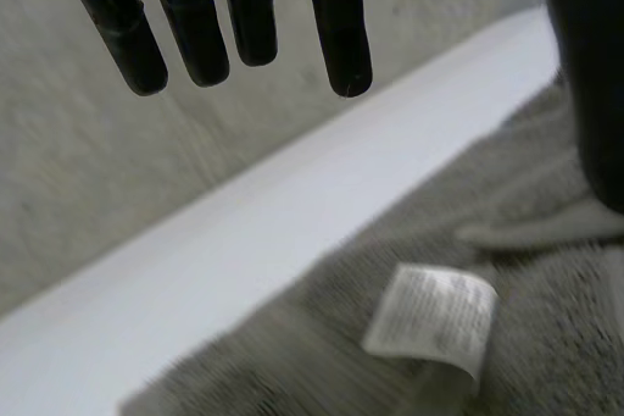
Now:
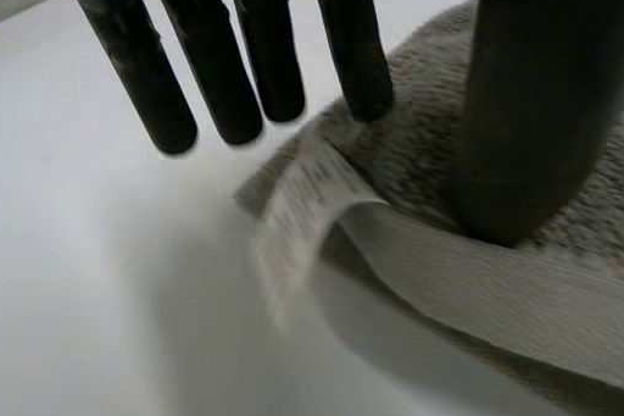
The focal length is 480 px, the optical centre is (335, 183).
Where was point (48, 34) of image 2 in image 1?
[96, 282]
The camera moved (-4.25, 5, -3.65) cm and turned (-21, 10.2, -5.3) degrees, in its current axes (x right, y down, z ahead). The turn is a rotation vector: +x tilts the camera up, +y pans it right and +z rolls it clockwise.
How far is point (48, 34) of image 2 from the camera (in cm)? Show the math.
In image 1: (96, 282)
Lens distortion: small
With the camera's turn undone = (96, 282) rotated by (21, -10.2, 5.3) degrees = (-24, 75)
Disparity in x = -24 - 48 = -72 px
Pixels from centre = -24 - 335 = -359 px
Depth = (focal length * move right - pixels from centre * move ahead) / disparity = (480 * (-4.25) - (-359) * (-3.65)) / (-72) = (-2040 - 1310.35) / (-72) = -3350.35 / (-72) = 46.5 cm
